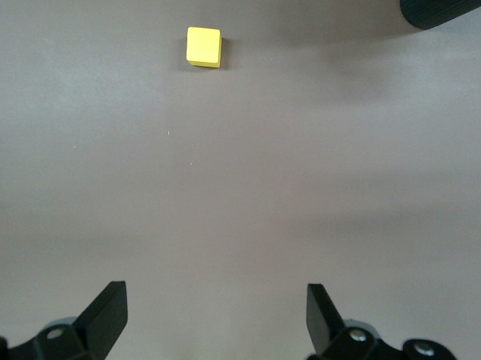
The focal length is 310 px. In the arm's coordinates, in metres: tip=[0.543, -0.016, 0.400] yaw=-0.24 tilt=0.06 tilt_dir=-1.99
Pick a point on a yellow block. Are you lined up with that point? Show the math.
Yellow block: at (203, 40)
Going straight down, the gripper lands at: (234, 174)
Error right in the picture ≈ -0.042 m
Error up in the picture ≈ 0.216 m
Picture right, in the arm's axes = (cos(yaw), sin(yaw)) = (cos(-0.24), sin(-0.24)) = (0.971, -0.238)
Picture up, in the arm's axes = (-sin(yaw), cos(yaw)) = (0.238, 0.971)
Move = error right × picture right + error up × picture up = -0.042 × (0.971, -0.238) + 0.216 × (0.238, 0.971) = (0.011, 0.220) m
Target = tip + move = (0.543, -0.016) + (0.011, 0.220) = (0.554, 0.204) m
Length of the move = √(0.011² + 0.220²) = 0.220 m
Lined up (within 0.02 m)? 0.220 ≥ 0.02, so no
